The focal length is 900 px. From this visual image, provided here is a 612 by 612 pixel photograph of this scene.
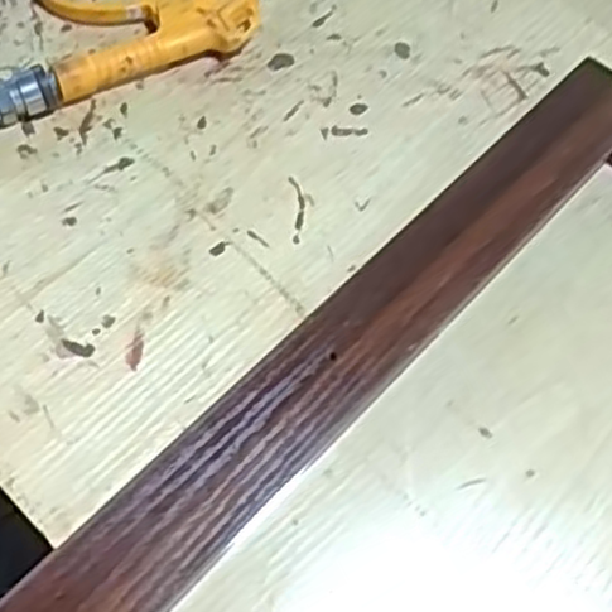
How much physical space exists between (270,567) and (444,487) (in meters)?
0.08

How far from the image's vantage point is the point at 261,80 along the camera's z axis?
48.6 centimetres

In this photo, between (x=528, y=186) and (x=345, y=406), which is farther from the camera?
(x=528, y=186)

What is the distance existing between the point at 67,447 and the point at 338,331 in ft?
0.41

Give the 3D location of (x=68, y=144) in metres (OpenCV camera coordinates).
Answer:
(-0.122, -0.083, 0.452)

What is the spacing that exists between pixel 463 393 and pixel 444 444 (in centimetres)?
2.6

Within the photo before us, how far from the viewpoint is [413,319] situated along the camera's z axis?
15.89 inches

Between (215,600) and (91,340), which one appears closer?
(215,600)

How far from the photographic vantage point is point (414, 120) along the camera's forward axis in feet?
1.58

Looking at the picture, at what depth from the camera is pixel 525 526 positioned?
1.241ft

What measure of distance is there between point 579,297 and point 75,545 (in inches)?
10.00

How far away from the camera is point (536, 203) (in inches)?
17.41

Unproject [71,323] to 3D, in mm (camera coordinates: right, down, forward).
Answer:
(-107, 8, 403)

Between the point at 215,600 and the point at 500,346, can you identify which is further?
the point at 500,346

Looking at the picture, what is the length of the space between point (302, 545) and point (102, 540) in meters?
0.08

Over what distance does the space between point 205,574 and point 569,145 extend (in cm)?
27.5

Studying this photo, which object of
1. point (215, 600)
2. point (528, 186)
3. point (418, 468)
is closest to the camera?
point (215, 600)

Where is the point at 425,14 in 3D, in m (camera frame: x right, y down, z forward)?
(0.069, -0.169, 0.520)

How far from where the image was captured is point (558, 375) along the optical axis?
414 millimetres

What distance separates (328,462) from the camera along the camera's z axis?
38.3 cm

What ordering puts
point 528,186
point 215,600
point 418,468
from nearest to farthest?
1. point 215,600
2. point 418,468
3. point 528,186

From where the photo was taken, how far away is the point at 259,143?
1.521 ft

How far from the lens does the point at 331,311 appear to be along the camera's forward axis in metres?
0.40
